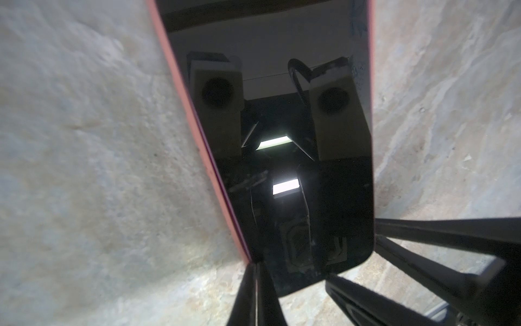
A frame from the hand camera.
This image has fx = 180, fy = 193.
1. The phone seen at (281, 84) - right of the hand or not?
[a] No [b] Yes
[b]
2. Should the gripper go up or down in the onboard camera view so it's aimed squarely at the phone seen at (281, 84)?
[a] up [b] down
[a]
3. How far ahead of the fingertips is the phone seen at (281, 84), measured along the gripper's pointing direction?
2.3 centimeters
